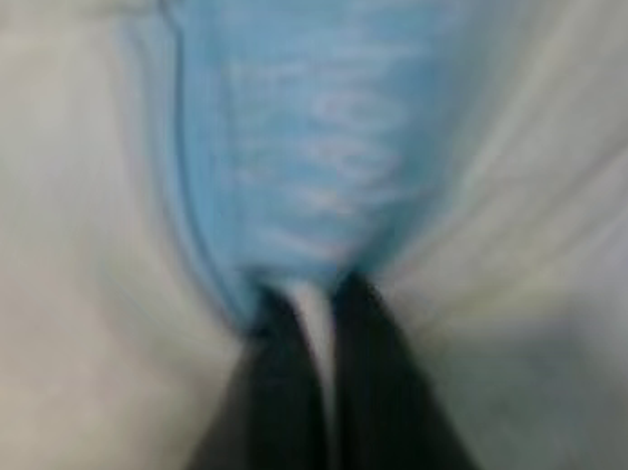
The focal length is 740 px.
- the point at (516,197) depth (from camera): 0.101 metres
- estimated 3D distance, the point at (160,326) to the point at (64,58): 0.038 metres
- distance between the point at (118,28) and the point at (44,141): 0.018 metres
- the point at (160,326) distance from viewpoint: 0.096 metres
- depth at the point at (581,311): 0.110 metres
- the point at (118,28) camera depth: 0.094 metres
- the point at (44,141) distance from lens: 0.096 metres
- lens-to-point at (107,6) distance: 0.094 metres
